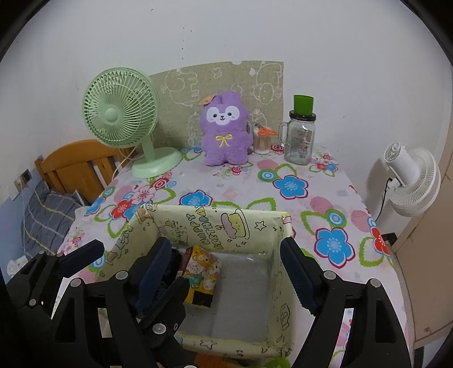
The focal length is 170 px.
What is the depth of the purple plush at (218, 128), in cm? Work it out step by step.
Actual span ≈ 12.5 cm
Edges: (202, 130), (246, 126)
Apparent span = √((246 - 202)² + (130 - 126)²) = 44 px
Distance from the camera = focal length · actual span / apparent span = 170 · 12.5 / 44 = 48.3 cm
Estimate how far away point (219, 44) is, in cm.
38.1
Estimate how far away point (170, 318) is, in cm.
7.8
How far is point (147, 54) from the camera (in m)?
0.40
